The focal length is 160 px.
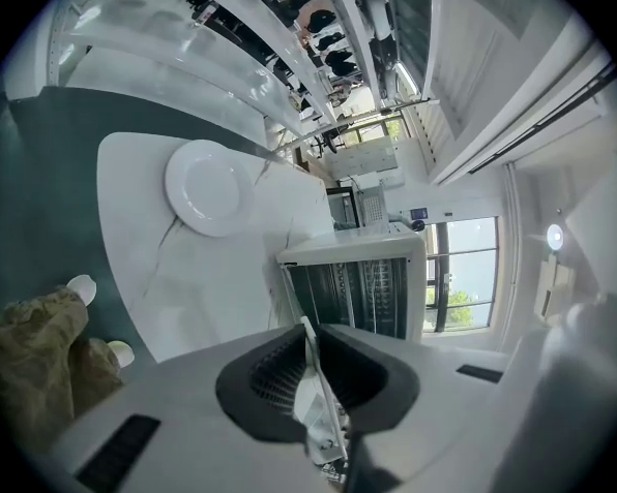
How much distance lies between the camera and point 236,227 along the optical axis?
23.0 cm

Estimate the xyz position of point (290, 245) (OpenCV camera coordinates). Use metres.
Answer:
(-0.044, -0.003, 0.381)

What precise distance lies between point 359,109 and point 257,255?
5.934 meters

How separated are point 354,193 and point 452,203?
392.3cm

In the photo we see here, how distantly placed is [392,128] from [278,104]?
4.517 meters

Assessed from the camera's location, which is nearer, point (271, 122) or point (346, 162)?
point (271, 122)

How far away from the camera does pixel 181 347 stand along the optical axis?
0.458 ft

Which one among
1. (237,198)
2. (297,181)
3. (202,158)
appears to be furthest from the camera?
(297,181)

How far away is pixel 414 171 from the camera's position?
358.2 cm

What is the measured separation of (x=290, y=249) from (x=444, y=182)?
4664 mm

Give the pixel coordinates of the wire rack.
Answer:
(379,291)

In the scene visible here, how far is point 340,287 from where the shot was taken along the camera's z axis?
280 mm

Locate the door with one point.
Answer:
(315, 379)

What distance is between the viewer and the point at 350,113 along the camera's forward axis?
402.1 centimetres

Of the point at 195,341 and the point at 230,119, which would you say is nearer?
the point at 195,341

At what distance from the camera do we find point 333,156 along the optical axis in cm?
416.8

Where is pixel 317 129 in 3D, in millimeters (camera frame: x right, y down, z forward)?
(88, -1203, 1392)

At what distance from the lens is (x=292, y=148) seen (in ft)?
8.304

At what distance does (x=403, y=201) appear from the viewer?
3.854 meters
